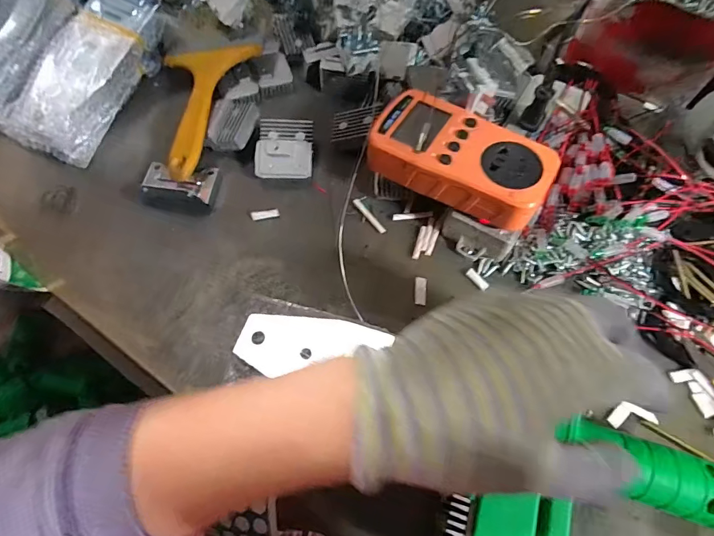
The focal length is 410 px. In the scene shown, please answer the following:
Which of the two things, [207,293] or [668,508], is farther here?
[207,293]

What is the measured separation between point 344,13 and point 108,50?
0.207 m

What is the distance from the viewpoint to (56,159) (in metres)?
0.347

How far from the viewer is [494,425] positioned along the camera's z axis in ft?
0.513

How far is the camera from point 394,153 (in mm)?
285

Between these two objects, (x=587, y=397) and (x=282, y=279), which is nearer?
(x=587, y=397)

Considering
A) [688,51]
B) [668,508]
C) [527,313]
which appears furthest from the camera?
[688,51]

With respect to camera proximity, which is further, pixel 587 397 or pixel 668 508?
pixel 668 508

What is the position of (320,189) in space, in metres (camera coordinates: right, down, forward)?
(-0.031, -0.067, 0.350)

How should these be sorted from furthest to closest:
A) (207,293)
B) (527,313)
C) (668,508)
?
1. (207,293)
2. (668,508)
3. (527,313)

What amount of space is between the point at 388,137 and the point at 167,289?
197 millimetres

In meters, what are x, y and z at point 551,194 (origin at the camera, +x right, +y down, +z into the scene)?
(0.154, -0.058, 0.326)

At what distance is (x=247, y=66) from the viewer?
0.396 metres

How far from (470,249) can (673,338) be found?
0.155 meters

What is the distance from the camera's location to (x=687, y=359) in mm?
292

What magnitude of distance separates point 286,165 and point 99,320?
0.603ft

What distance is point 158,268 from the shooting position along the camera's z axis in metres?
0.306

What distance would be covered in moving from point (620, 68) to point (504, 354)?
374 mm

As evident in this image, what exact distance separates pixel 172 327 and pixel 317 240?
0.407 feet

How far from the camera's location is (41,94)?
34.0cm

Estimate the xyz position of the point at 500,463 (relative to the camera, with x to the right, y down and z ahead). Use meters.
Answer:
(0.055, 0.076, 0.159)

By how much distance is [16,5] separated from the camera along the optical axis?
13.57 inches

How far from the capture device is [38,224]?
1.062 feet
